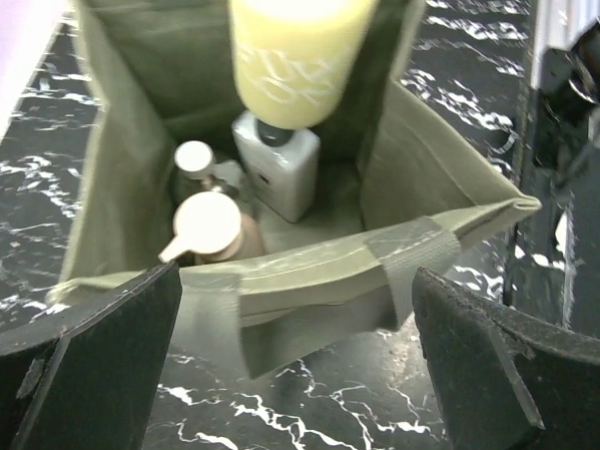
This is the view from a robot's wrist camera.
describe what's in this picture An open olive fabric bin with a few bottles in it sits on a black, white-veined marble-look surface, with a yellow item above the bin and dark gripper fingers at the bottom corners.
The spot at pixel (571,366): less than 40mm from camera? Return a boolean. false
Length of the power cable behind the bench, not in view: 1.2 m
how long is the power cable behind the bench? 1.2 m
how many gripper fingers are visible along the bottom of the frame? two
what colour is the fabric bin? It's olive green.
